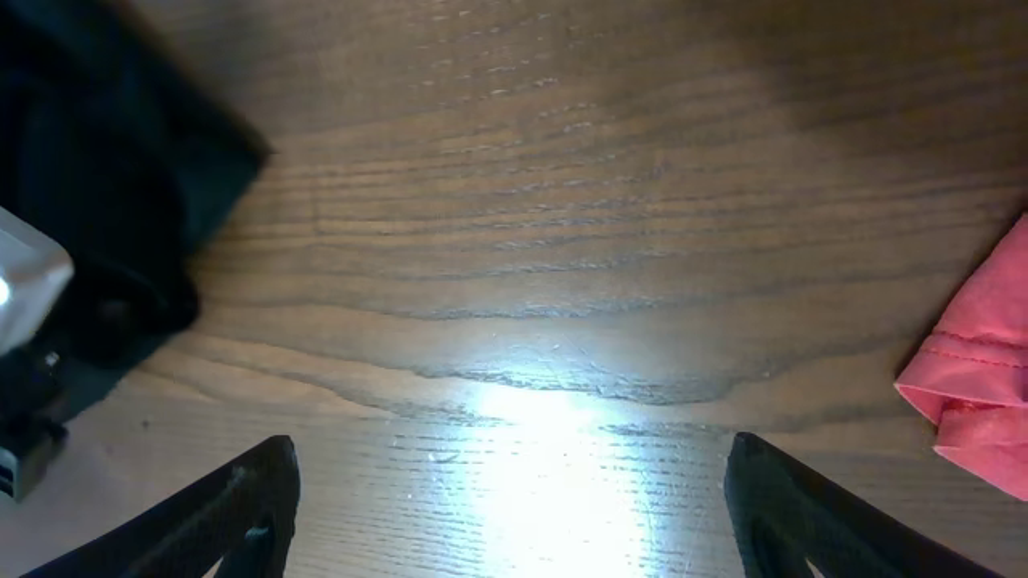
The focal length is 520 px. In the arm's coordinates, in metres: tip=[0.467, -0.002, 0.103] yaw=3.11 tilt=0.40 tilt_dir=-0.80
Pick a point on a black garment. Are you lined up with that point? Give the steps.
Black garment: at (130, 162)
Spot straight below the gripper: (594, 335)
Offset right in the picture ≈ -0.213 m
Offset up in the picture ≈ 0.068 m
Picture right, in the arm's axes = (cos(yaw), sin(yaw)) = (cos(3.11), sin(3.11)) = (-1.000, 0.032)
Picture up, in the arm's axes = (-sin(yaw), cos(yaw)) = (-0.032, -1.000)
Move = offset right × picture right + offset up × picture up = -0.213 × (-1.000, 0.032) + 0.068 × (-0.032, -1.000) = (0.211, -0.075) m
Goal = tip + move = (0.467, -0.002) + (0.211, -0.075) = (0.678, -0.077) m
Distance to move = √(0.211² + (-0.075)²) = 0.224 m
Lined up (within 0.02 m)? 0.224 ≥ 0.02, so no
